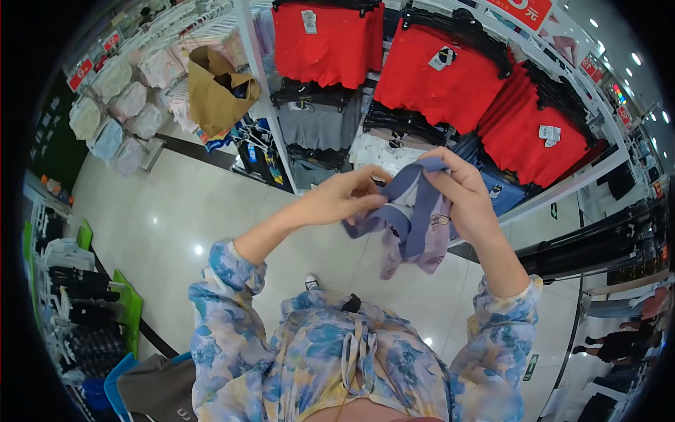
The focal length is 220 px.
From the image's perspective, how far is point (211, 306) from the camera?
24.4 cm

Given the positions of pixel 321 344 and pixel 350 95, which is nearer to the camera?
pixel 321 344

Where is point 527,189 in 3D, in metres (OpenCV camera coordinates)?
(0.699, -0.133, 0.650)

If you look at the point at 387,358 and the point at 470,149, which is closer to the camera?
the point at 387,358

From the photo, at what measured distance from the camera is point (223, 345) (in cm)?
19.9

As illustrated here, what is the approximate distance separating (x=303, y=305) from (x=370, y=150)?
583mm

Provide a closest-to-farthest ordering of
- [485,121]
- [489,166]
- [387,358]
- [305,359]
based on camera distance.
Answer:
[305,359] < [387,358] < [485,121] < [489,166]

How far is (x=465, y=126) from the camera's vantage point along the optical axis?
565 millimetres

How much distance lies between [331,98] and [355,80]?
0.471ft

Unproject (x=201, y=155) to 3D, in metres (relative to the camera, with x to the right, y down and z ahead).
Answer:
(-1.505, -0.667, 1.691)

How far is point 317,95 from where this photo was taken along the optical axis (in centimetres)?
64.6

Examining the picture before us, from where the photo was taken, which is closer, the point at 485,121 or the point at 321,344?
the point at 321,344

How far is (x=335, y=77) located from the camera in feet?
1.80

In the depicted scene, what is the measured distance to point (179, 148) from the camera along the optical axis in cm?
181.3

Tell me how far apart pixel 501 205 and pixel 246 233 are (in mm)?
967

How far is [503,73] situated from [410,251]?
1.543ft

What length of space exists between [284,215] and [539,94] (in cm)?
62.0

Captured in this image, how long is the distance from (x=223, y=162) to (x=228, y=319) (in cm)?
187.9

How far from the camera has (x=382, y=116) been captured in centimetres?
68.3

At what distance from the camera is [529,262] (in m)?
1.14

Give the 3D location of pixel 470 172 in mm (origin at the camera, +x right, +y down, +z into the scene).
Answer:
(123, -52, 198)

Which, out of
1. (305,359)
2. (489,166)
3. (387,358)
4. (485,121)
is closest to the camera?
(305,359)

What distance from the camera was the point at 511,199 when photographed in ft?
2.39
